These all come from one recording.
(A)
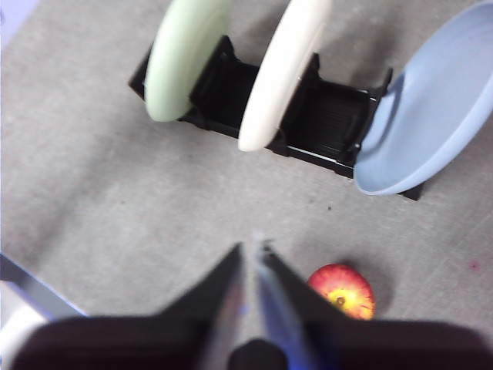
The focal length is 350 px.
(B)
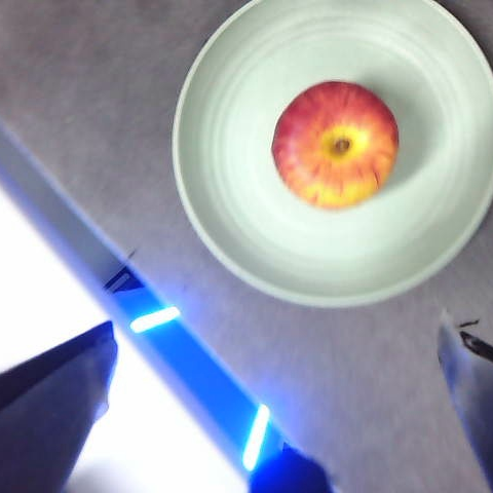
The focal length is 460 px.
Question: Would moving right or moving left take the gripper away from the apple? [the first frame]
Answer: Left

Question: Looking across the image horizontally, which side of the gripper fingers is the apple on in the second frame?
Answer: Right

